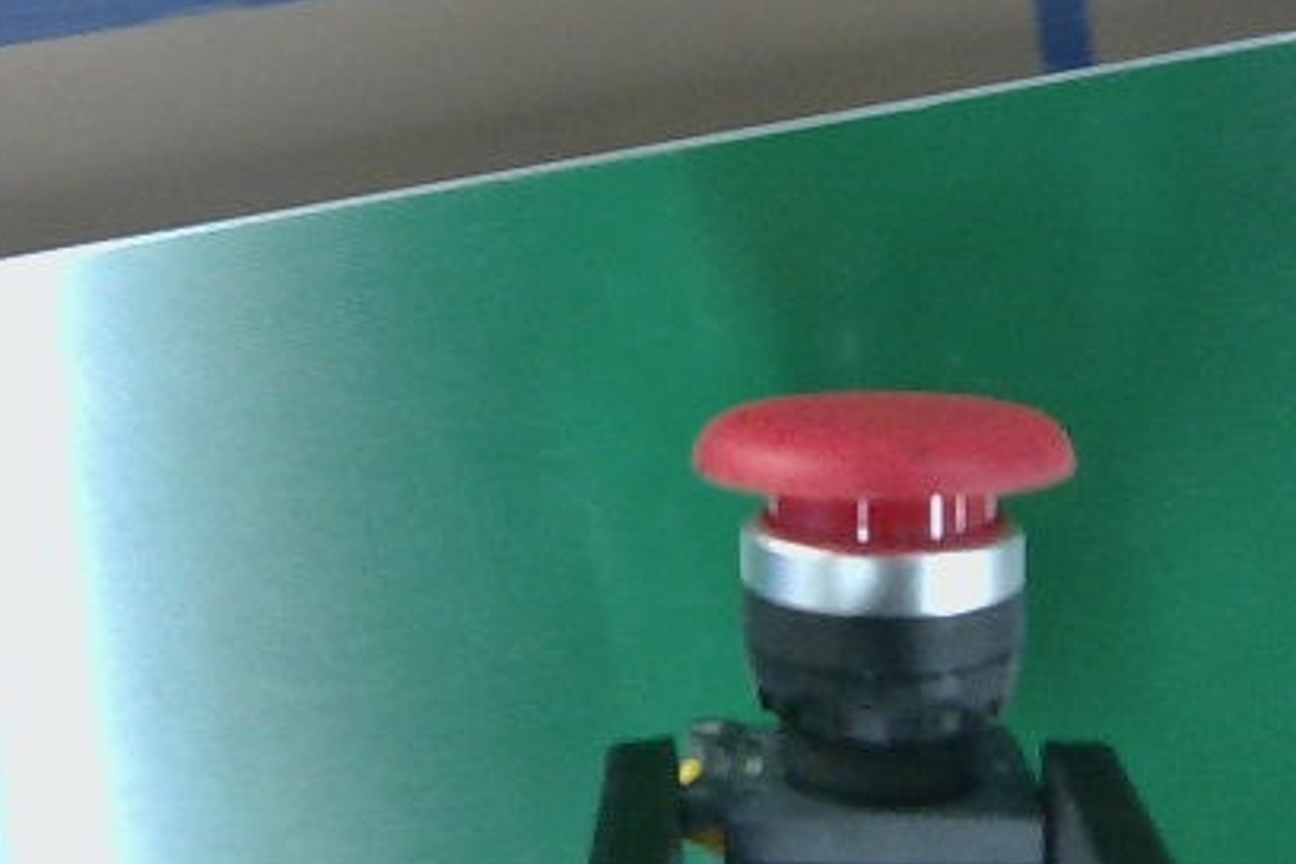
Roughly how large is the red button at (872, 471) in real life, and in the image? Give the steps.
Physical span ≈ 4.0 cm
Edges: (700, 471), (1072, 471)
Span in pixels = 1072 - 700 = 372 px
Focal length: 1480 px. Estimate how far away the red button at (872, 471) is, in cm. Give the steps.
Distance = focal length · physical span / span in pixels = 1480 · 4.0 / 372 = 15.9 cm
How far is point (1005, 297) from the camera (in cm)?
21.0
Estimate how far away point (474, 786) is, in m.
0.210
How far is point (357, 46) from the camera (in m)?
0.270
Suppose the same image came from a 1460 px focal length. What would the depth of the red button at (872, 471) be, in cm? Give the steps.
Distance = focal length · physical span / span in pixels = 1460 · 4.0 / 372 = 15.7 cm
